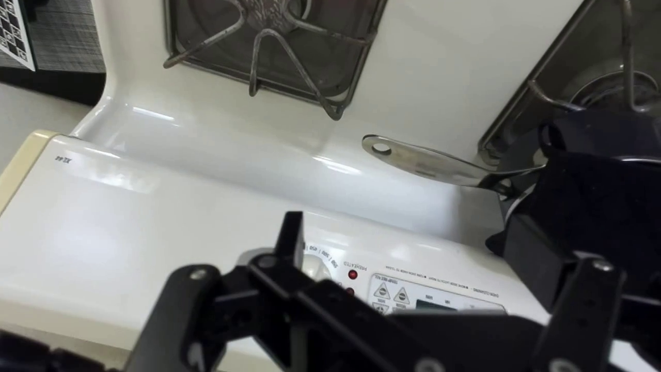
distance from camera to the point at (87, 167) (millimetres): 370
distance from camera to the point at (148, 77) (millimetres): 481
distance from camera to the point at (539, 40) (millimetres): 396
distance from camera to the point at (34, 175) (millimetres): 357
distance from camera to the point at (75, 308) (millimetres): 316
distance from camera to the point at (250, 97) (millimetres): 487
